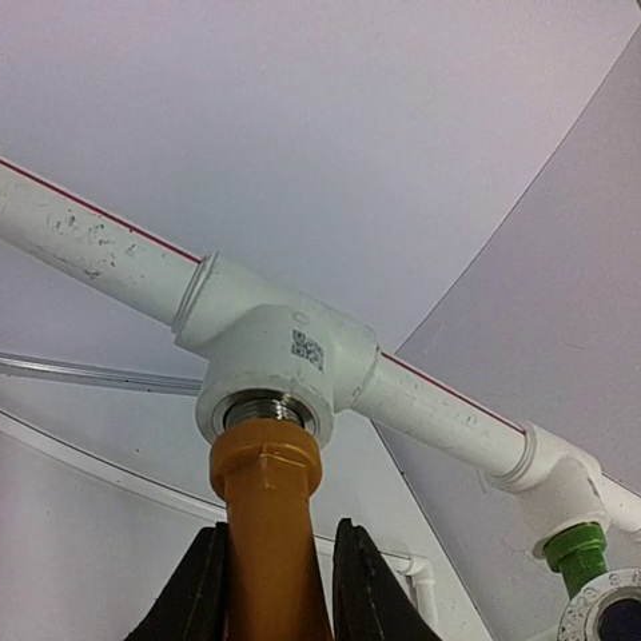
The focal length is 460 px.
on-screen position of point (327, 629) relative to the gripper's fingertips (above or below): Below.
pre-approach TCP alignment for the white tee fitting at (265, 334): Left: 7 mm and up: 27 mm.
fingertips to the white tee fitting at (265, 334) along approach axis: 49 mm.
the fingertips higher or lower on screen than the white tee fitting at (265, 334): Lower.
